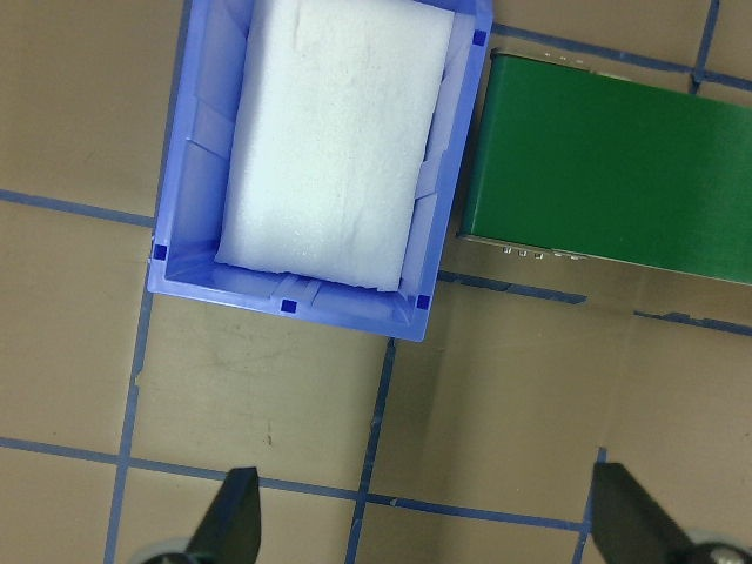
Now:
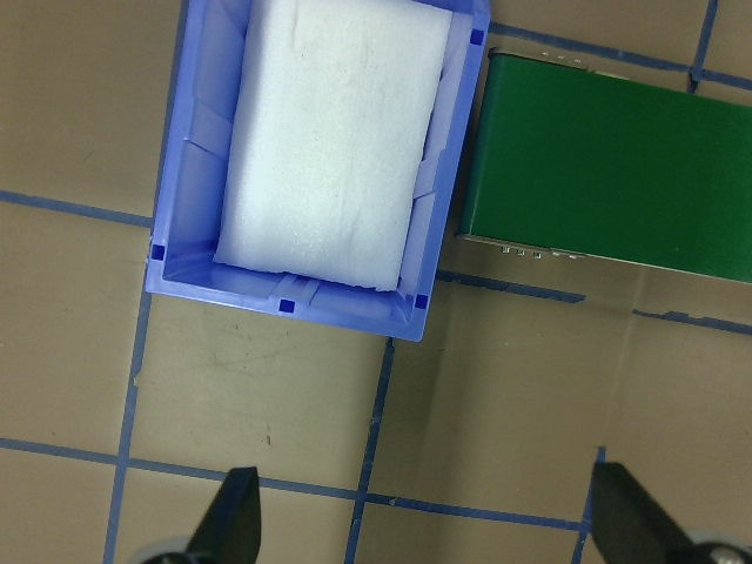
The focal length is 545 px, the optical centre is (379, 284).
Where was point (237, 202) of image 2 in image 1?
[239, 202]
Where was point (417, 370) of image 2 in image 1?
[418, 371]
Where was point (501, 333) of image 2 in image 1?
[502, 333]
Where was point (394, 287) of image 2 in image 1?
[395, 287]
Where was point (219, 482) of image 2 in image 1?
[219, 482]
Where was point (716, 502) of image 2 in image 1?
[716, 503]
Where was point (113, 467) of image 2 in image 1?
[114, 466]
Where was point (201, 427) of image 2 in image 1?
[202, 427]
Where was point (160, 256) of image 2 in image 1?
[162, 256]
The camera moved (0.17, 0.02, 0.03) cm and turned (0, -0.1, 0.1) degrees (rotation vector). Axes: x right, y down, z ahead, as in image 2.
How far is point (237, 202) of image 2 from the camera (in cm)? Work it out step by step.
In image 1: (239, 202)
Lens distortion: small
Corrected for the turn = (239, 202) rotated by (0, 0.1, -0.1) degrees = (240, 202)
Parallax in x = 240 − 237 = 3 px, too small to triangulate
Depth by eye ≈ 48.3 cm
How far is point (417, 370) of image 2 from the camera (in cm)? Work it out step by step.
In image 1: (418, 371)
Lens distortion: small
Corrected for the turn = (418, 371) rotated by (0, 0.1, -0.1) degrees = (419, 371)
Parallax in x = 419 − 417 = 2 px, too small to triangulate
Depth by eye ≈ 54.5 cm
